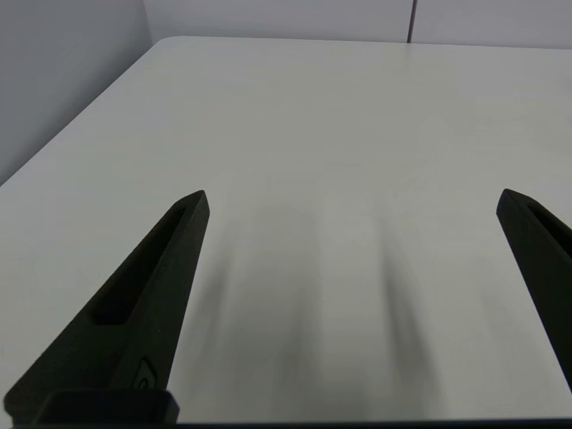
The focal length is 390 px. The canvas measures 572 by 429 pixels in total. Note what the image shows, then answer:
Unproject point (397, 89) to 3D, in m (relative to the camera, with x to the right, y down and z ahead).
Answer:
(0.132, -0.148, 0.444)

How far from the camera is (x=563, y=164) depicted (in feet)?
1.02

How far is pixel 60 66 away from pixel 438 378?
458 mm

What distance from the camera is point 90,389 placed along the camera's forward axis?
2.41 inches

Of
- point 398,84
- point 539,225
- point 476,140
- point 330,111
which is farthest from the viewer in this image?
point 398,84

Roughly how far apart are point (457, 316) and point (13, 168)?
0.38m

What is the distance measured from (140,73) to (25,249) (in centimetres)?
30.2

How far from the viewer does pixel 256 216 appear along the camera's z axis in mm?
279

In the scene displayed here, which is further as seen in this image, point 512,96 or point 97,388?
point 512,96

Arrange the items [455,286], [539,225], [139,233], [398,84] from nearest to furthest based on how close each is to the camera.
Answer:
[539,225] → [455,286] → [139,233] → [398,84]

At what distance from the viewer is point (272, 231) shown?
0.871ft

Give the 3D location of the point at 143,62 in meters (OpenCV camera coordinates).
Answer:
(-0.183, -0.197, 0.524)

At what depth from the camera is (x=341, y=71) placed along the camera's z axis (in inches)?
19.31

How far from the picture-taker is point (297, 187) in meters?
0.30

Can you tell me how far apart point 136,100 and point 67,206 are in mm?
182

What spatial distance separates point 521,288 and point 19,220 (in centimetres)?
33.6

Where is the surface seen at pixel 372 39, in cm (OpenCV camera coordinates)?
(13.3, -26.6, 57.5)

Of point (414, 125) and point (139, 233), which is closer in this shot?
point (139, 233)

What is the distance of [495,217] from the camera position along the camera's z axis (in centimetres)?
26.5

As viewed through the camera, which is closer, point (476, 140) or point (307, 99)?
point (476, 140)

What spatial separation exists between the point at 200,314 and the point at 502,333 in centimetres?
16.5

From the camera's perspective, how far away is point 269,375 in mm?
187

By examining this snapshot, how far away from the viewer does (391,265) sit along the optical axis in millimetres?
236
